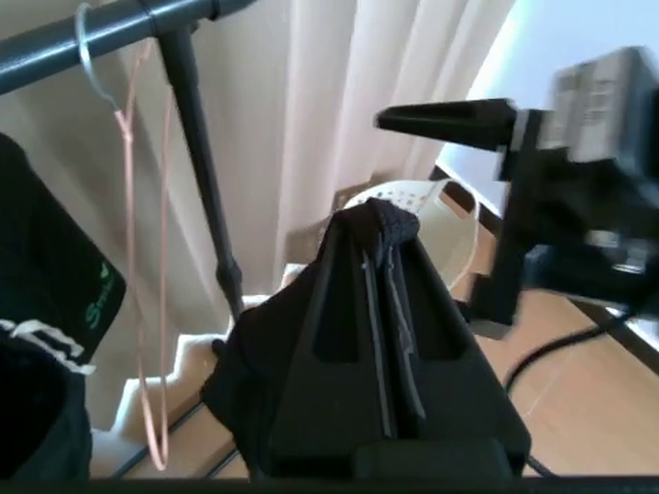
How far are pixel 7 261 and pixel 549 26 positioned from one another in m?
1.206

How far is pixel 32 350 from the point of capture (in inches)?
14.99

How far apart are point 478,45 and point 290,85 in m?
0.692

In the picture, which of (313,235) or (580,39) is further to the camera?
(313,235)

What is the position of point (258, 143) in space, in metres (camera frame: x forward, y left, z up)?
(0.804, 0.125, 0.185)

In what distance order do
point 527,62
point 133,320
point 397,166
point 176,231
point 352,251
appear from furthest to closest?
point 397,166 → point 527,62 → point 133,320 → point 176,231 → point 352,251

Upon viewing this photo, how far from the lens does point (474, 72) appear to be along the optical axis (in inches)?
50.03

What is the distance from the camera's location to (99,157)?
606 millimetres

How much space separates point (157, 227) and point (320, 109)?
0.380 m

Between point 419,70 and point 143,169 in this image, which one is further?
point 419,70

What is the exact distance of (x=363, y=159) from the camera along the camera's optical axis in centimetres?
119.3

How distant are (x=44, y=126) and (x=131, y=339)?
63.0 centimetres

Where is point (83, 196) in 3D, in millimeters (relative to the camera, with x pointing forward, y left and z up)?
(650, 353, 72)

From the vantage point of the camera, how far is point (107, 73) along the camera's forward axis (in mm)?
505

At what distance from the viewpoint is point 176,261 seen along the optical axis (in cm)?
87.7

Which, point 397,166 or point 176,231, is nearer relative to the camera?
point 176,231

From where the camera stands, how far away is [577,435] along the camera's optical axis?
1.282 meters

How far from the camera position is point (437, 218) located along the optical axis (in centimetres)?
134.6

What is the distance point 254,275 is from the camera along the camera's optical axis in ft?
4.066

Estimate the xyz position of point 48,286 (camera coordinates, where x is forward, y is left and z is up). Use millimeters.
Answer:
(459, 284, -40)

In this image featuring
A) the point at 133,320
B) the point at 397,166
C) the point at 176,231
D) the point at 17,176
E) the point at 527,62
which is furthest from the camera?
the point at 397,166

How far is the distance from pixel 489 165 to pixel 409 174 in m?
0.265

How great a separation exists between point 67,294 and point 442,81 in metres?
1.015
